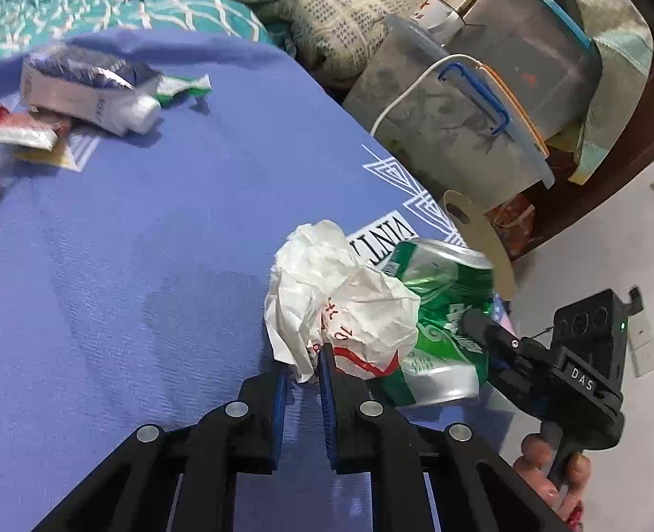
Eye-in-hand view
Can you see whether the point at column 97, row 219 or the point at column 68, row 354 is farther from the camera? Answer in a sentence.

Between the point at column 97, row 219 and the point at column 68, row 354, the object deeper in the scene is the point at column 97, row 219.

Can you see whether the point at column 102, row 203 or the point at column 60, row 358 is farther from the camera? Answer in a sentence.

Between the point at column 102, row 203 and the point at column 60, row 358, the object deeper in the scene is the point at column 102, row 203.

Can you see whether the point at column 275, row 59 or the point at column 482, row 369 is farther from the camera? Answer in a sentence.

Between the point at column 275, row 59 and the point at column 482, row 369, the object deeper in the scene is the point at column 275, row 59.

